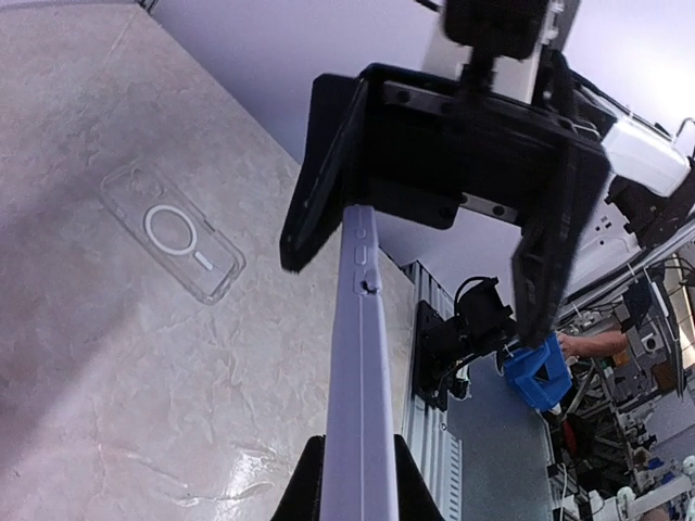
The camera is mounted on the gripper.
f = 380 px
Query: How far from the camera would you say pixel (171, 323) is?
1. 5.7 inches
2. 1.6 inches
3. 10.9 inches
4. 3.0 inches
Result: 3
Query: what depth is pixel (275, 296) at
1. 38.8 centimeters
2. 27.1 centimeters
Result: 1
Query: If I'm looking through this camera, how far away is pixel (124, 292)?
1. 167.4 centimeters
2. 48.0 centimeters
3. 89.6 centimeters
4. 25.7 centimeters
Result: 4
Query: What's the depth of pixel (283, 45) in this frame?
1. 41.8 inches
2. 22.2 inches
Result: 2
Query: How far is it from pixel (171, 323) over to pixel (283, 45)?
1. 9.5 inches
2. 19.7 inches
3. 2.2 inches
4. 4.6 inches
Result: 2
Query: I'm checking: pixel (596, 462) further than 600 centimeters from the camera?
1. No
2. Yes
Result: 1
